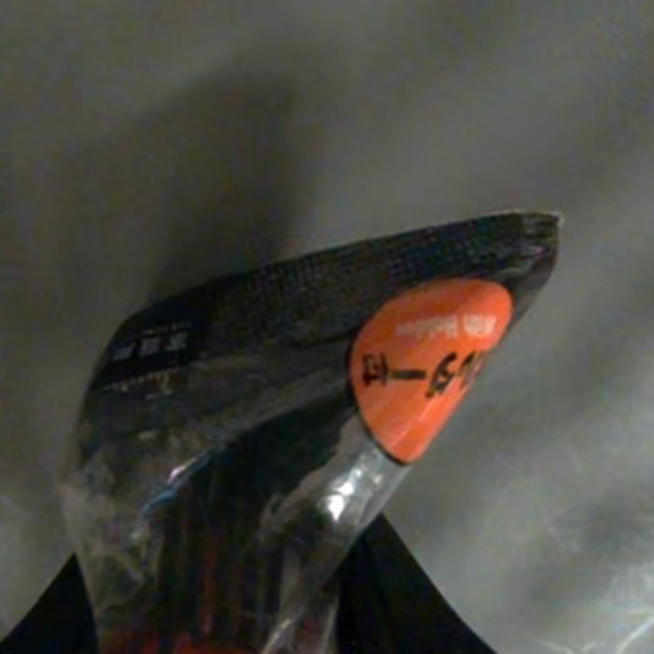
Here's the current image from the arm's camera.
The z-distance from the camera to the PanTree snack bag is 6.7 cm.
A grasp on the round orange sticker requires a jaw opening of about 1.3 cm.
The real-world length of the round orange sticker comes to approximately 1.9 cm.
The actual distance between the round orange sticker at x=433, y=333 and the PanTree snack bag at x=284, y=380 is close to 1.7 cm.
